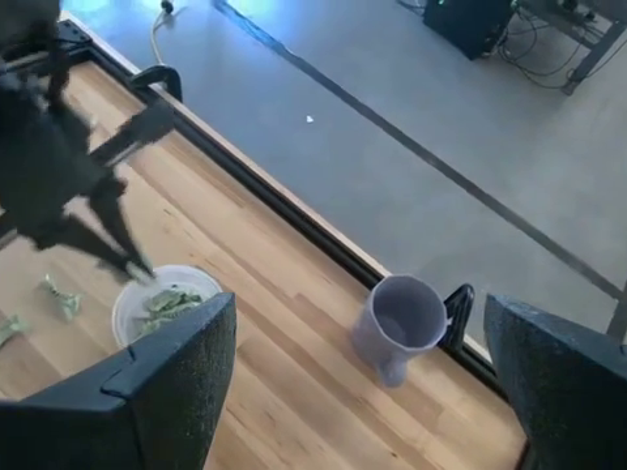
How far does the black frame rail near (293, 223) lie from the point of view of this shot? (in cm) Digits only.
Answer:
60.2
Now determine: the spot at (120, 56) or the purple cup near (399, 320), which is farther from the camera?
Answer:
spot at (120, 56)
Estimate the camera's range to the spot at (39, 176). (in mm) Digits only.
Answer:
230
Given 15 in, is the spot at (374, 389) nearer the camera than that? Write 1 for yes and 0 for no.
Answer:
0
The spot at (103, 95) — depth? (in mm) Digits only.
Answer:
664
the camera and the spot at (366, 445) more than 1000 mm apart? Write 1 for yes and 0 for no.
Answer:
0
